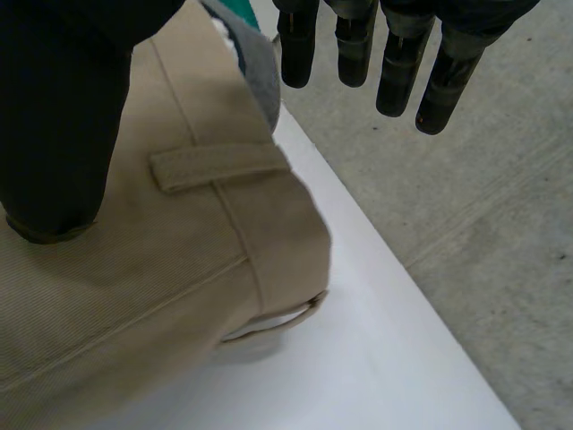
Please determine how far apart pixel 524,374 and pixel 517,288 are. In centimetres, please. Best guess: 9.5 cm.
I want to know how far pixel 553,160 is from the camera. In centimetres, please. Roughly 41.7 cm.
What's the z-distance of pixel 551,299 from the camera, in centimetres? Looks like 38.9 cm.
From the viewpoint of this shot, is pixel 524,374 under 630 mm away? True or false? true
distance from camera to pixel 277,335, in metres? It's about 0.184 m away.
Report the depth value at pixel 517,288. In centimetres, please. Estimated at 41.1 cm.
